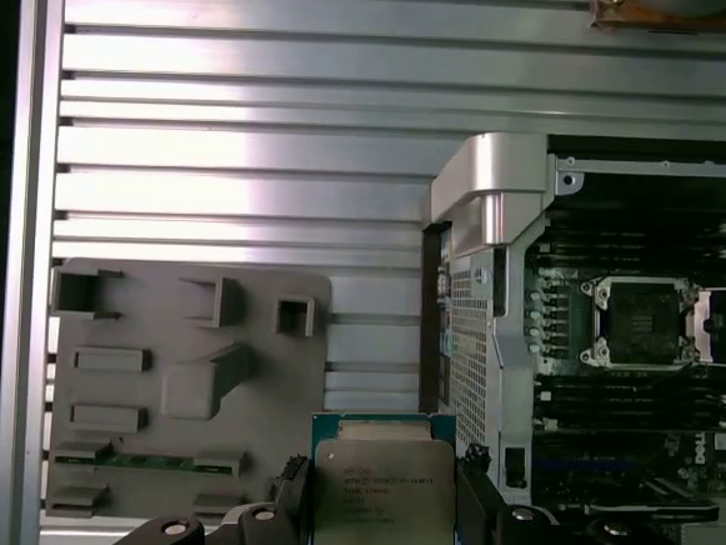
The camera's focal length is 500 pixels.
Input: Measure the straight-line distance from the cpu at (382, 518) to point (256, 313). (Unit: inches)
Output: roughly 10.9 inches
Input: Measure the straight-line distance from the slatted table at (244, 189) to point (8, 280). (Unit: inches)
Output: roughly 8.3 inches
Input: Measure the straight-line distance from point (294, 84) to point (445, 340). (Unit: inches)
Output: roughly 9.8 inches
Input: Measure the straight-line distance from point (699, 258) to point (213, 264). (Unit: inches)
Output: roughly 15.7 inches
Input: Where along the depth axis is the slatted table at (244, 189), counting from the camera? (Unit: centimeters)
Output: roughly 41.6 centimeters
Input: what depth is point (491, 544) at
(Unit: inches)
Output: roughly 4.3 inches
